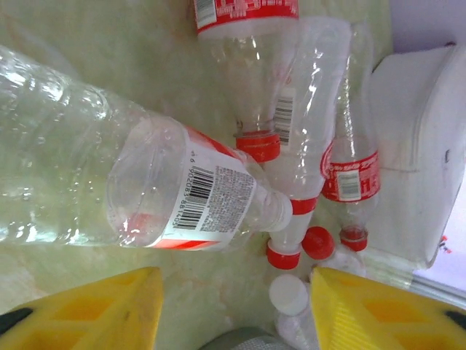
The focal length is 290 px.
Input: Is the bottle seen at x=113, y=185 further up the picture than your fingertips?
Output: yes
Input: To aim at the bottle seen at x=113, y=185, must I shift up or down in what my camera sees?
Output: up
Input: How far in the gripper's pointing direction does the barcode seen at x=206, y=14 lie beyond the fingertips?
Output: 0.11 m
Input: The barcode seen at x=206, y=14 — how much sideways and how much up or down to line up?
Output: left by 0.02 m, then up by 0.07 m
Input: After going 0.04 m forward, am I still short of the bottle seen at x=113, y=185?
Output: no
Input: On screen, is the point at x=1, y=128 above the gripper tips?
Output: yes
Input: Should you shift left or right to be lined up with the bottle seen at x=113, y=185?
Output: left
